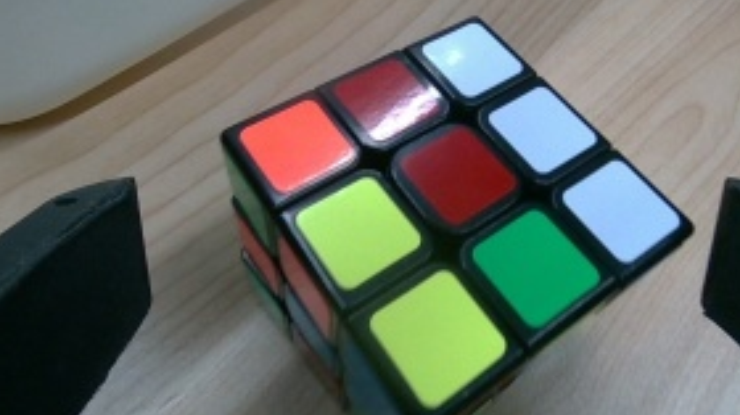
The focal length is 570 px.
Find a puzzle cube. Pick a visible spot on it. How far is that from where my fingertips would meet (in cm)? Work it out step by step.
Where the fingertips would meet: at (417, 197), depth: about 11.2 cm
Puzzle cube: at (447, 215), depth: about 8.8 cm
Forward = object depth - fingertip depth = 8.8 - 11.2 = -2.4 cm
Right of the fingertips: about 0.2 cm
Down from the fingertips: about 0.1 cm
Total distance = sqrt(forward^2 + right^2 + down^2) = sqrt((-2.4)^2 + 0.2^2 + 0.1^2) = 2.4 cm
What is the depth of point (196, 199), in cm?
14.9
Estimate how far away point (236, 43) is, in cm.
18.1
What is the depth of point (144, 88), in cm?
16.9
